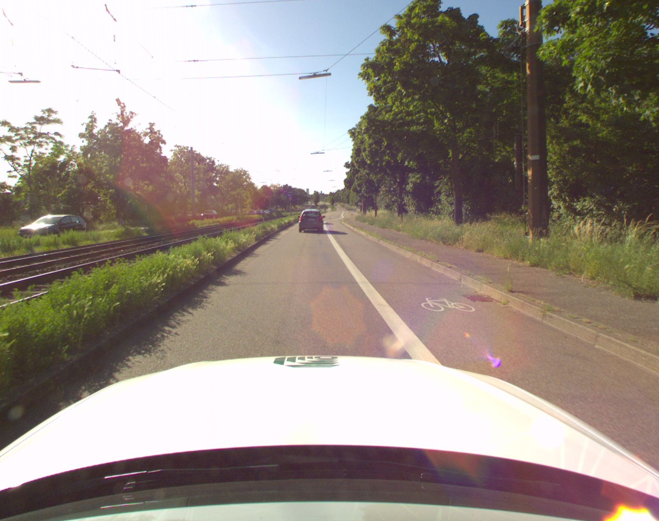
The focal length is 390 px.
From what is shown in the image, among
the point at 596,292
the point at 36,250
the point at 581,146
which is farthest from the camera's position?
the point at 581,146

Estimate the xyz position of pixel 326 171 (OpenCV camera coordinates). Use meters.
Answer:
(-0.74, -15.54, 67.68)

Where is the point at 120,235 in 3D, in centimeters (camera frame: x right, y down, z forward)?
(-1143, -132, 2048)

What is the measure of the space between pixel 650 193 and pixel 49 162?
5155 centimetres

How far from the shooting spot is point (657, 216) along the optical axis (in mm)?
12353

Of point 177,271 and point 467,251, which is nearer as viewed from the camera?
point 177,271

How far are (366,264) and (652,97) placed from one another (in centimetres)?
683

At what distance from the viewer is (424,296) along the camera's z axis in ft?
23.5

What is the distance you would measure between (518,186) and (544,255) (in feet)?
10.9

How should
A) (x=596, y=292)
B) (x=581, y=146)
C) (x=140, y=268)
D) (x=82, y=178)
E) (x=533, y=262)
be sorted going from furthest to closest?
(x=82, y=178)
(x=581, y=146)
(x=533, y=262)
(x=596, y=292)
(x=140, y=268)

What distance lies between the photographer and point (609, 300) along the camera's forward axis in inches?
242

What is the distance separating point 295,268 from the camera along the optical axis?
1013cm

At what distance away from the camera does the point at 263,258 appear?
12.3 m

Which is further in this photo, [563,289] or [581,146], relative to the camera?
[581,146]

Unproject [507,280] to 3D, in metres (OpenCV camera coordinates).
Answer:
(3.13, 0.31, 7.36)

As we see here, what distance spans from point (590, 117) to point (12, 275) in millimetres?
19631

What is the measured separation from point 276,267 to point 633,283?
7.22 meters

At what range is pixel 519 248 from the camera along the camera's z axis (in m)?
10.5

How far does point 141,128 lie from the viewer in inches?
1438

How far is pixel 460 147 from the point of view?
16673mm

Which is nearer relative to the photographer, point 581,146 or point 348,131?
point 581,146

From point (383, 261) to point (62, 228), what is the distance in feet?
45.4

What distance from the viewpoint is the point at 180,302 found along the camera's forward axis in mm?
6433
